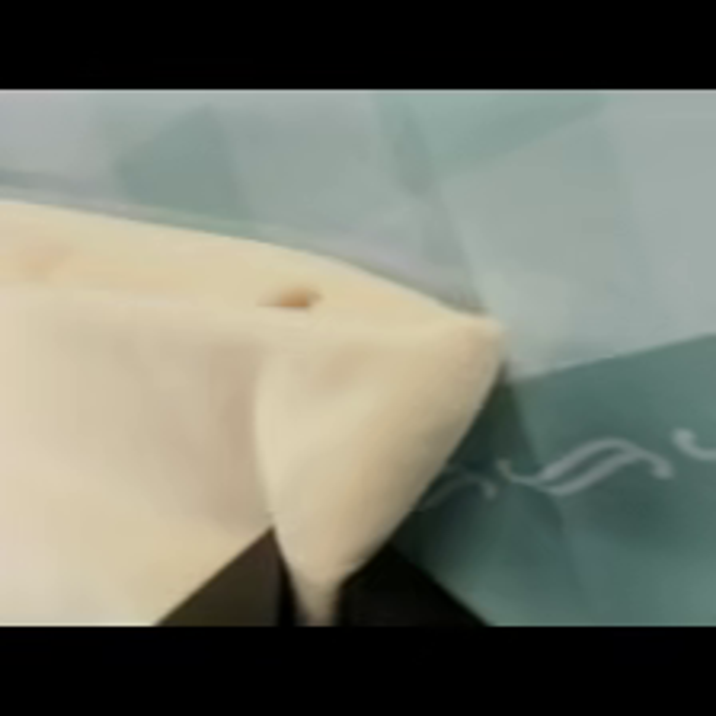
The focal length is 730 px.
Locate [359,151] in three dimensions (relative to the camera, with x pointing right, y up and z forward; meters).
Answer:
(0.010, 0.049, 0.146)

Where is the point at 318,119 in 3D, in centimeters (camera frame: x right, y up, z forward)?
(0.2, 5.7, 15.0)

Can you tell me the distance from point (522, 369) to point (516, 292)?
0.014 m

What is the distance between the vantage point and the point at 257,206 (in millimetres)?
166

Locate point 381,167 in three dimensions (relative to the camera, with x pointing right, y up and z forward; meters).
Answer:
(0.014, 0.045, 0.144)

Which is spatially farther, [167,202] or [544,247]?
[167,202]

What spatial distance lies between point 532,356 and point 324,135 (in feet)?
0.203

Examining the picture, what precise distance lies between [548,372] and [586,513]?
27mm

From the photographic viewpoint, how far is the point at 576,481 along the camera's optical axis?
13.6cm

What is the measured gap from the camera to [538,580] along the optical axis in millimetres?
146

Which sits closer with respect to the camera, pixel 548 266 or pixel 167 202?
pixel 548 266

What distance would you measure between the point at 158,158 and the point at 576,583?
13.6 centimetres

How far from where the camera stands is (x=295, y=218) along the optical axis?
16.1 centimetres

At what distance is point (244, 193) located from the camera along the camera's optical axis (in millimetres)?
168

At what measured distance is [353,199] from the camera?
5.91 inches

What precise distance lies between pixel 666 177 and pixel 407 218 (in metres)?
0.047

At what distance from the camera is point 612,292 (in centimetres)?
12.2

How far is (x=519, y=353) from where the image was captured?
0.134 m

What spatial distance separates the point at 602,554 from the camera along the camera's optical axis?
0.447ft
